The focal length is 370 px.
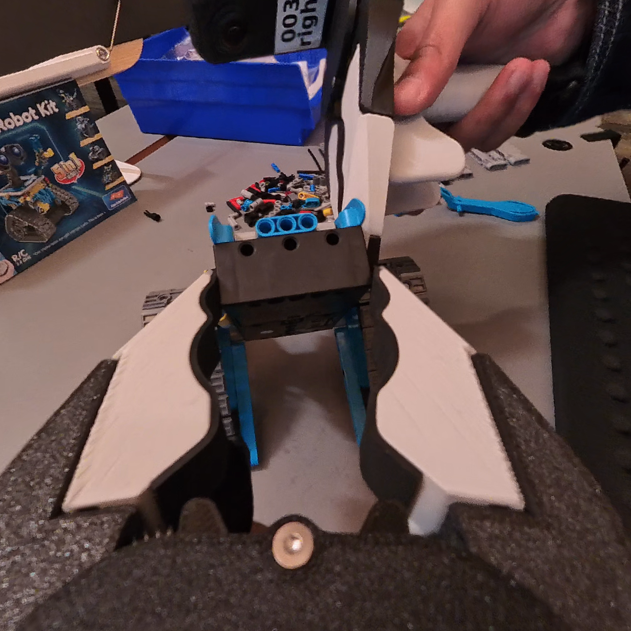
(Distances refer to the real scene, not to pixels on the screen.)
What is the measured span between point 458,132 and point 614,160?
0.381 metres

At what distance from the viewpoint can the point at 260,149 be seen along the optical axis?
0.502 m

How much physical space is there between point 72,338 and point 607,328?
391mm

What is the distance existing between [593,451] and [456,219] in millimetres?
245

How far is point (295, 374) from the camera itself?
258mm

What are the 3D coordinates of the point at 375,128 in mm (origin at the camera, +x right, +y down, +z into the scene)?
(24, -79, 154)

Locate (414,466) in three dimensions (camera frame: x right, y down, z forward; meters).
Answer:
(0.018, 0.027, 0.068)

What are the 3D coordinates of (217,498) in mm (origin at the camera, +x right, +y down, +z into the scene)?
(-53, 97, 195)

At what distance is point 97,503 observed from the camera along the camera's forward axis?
0.195ft

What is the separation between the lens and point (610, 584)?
54 millimetres

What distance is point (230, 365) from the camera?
19.4 centimetres

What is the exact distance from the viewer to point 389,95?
0.512 feet

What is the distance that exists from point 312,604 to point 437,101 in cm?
22.2

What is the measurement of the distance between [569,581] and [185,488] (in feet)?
0.200

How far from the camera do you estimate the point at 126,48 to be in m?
0.375

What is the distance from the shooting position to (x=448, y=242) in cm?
35.6

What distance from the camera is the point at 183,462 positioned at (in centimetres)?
6.6
